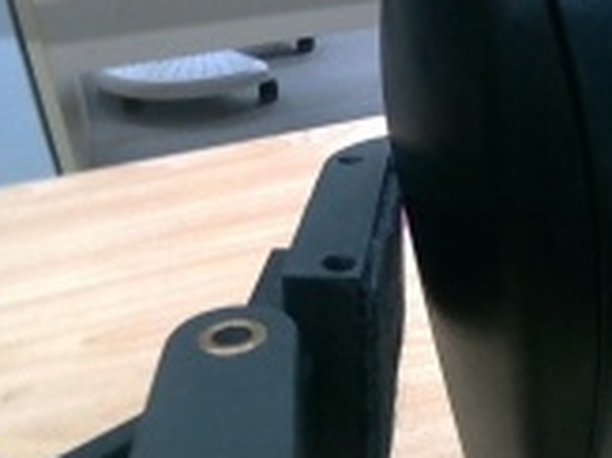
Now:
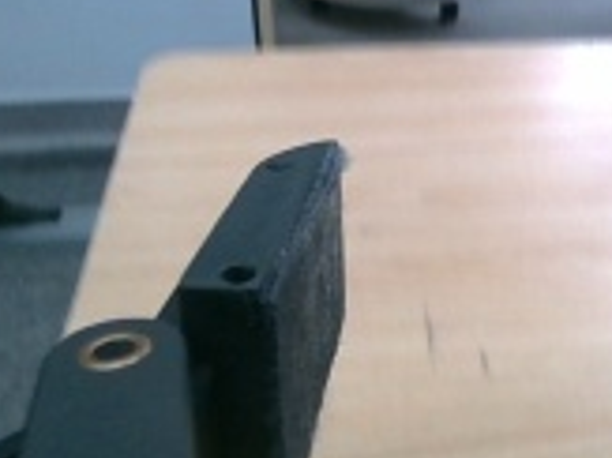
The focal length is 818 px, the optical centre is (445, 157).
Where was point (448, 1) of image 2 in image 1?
[266, 81]
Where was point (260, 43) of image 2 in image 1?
[58, 161]
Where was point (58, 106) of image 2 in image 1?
out of view
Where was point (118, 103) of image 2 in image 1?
out of view
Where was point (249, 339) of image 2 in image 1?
on the gripper
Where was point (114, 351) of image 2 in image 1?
on the gripper
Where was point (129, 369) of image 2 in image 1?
on the gripper
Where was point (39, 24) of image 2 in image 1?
out of view
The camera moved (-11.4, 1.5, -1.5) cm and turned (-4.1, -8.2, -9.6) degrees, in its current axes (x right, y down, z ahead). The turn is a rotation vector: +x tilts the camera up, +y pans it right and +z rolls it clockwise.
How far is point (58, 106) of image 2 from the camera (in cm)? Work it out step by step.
In image 1: out of view, so can't triangulate
Estimated depth ≈ 149.5 cm
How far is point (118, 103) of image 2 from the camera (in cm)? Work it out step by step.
In image 1: out of view, so can't triangulate
Estimated depth ≈ 151.4 cm
